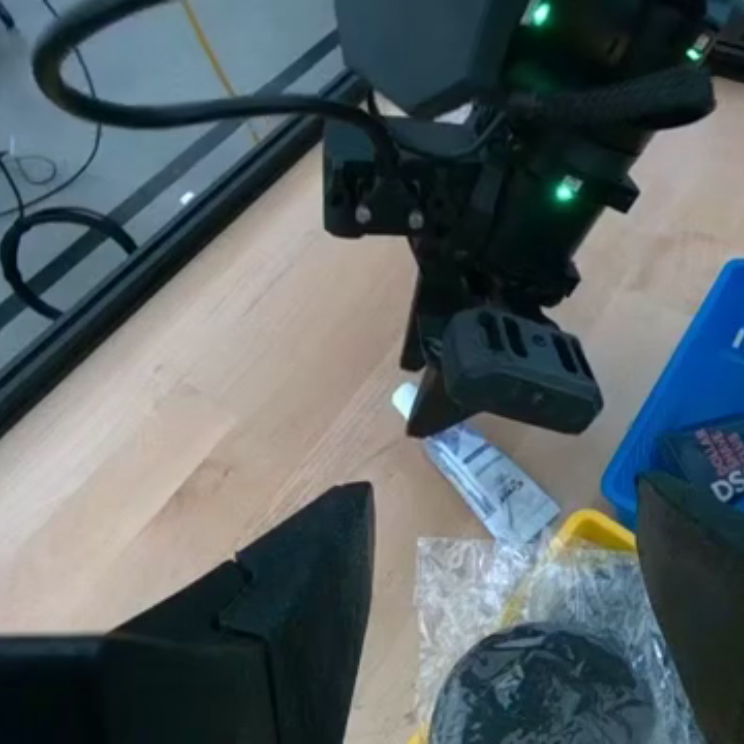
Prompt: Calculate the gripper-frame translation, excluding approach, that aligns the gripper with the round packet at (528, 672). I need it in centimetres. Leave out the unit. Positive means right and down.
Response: [1.8, 10.7]

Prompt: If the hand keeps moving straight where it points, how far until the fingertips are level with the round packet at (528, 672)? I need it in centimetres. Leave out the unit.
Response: 7.4

